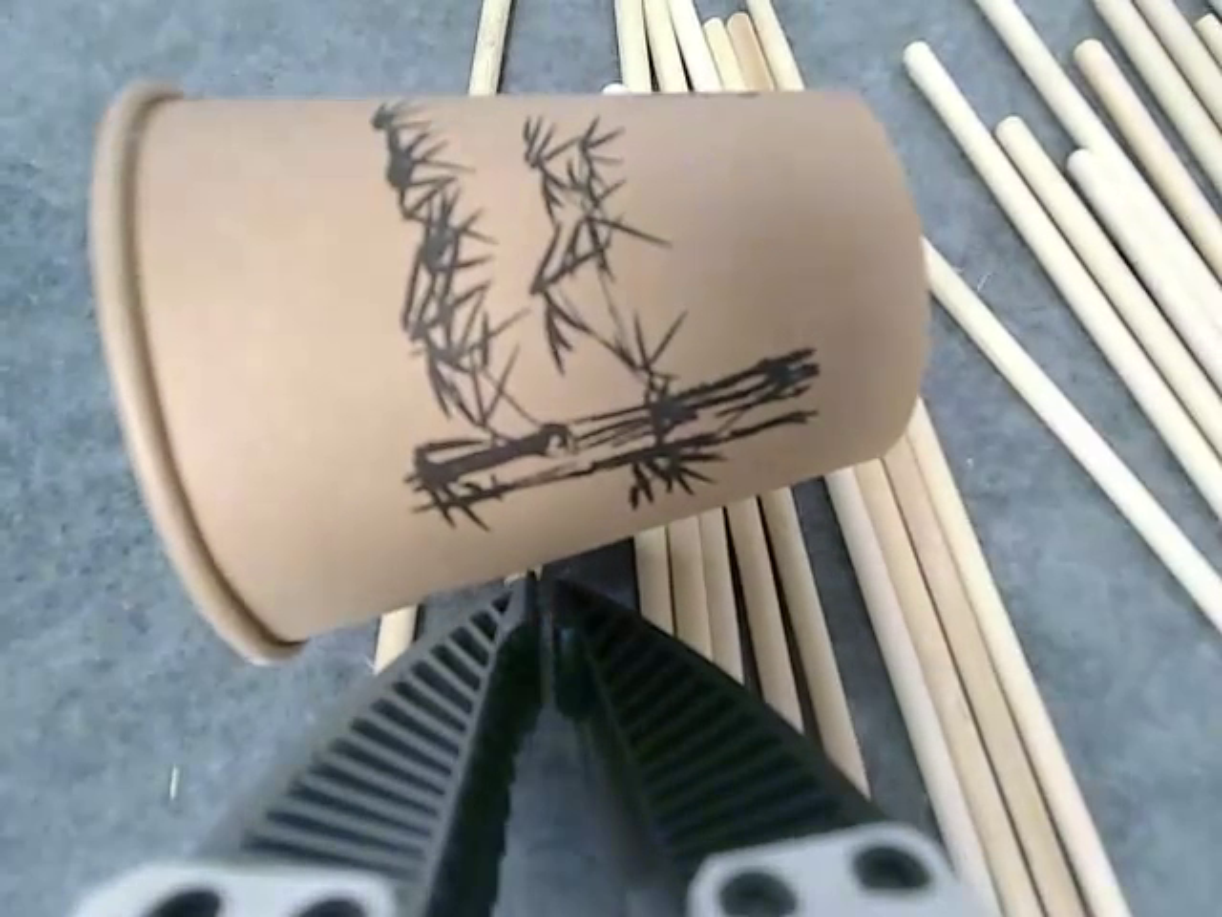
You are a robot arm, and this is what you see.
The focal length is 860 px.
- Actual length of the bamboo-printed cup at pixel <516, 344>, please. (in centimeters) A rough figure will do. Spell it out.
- Eight centimetres.
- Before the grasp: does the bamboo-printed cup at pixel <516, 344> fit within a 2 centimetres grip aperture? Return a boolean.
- False
